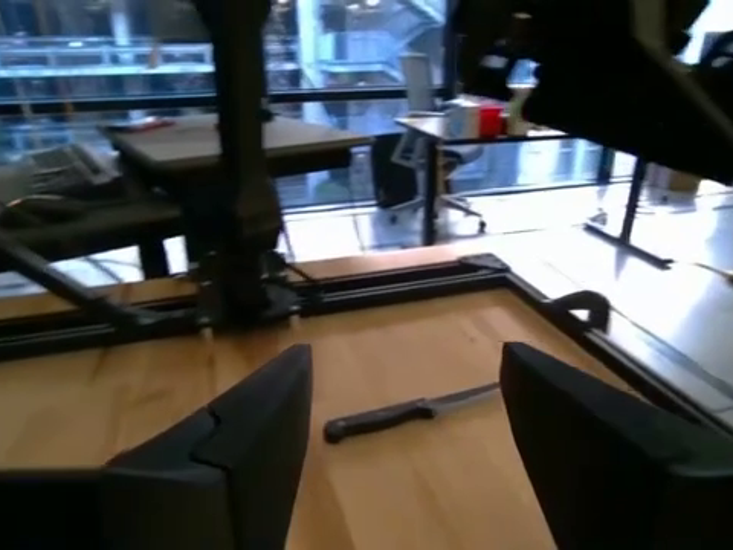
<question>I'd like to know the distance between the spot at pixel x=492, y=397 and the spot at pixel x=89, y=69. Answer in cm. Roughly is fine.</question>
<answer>331 centimetres</answer>
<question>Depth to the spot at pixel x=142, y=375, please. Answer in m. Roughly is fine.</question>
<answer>0.53 metres</answer>
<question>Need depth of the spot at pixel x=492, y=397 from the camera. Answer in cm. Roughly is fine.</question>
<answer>49 centimetres</answer>
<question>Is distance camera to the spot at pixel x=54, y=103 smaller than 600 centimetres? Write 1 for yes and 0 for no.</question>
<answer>1</answer>
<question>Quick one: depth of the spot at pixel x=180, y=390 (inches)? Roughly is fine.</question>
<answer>20 inches</answer>
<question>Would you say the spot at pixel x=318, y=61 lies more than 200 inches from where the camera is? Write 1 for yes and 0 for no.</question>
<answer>0</answer>
